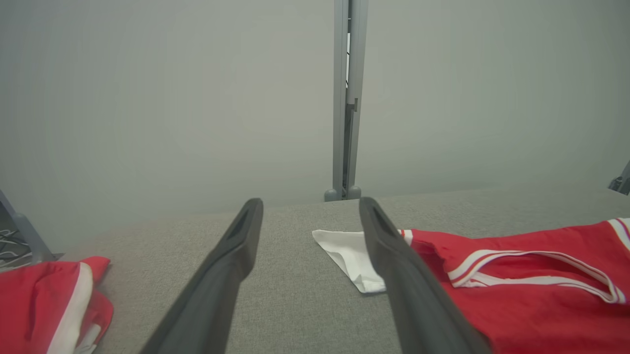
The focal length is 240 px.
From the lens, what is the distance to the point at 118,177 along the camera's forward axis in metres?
0.65

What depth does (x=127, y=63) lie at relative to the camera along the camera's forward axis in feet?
1.72

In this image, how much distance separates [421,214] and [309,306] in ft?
0.80

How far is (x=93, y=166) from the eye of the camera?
630 mm

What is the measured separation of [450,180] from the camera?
771 mm

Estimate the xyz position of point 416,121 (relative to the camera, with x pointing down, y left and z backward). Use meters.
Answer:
(-0.184, -0.280, -0.670)

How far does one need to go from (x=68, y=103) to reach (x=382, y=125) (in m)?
0.78

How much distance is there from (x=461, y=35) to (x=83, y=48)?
2.834 ft

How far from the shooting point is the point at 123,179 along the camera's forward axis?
0.66 m

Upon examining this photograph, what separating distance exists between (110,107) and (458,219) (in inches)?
30.75

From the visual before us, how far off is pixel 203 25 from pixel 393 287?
635 millimetres

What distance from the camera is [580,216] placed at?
1.249ft

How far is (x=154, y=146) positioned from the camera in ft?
2.04

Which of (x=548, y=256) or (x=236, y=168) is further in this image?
(x=236, y=168)

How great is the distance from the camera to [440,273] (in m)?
0.25

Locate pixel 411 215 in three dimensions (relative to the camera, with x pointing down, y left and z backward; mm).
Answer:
(45, -157, -396)

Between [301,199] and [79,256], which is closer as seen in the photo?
[79,256]

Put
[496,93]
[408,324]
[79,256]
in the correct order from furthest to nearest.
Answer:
[496,93], [79,256], [408,324]

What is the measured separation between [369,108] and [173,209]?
0.64 metres

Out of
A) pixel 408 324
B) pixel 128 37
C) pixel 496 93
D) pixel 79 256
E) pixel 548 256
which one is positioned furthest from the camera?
pixel 496 93

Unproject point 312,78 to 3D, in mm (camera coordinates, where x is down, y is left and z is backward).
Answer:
(-266, 7, -585)

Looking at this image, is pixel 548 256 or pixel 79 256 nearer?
pixel 548 256

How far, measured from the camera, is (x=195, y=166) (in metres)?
0.66
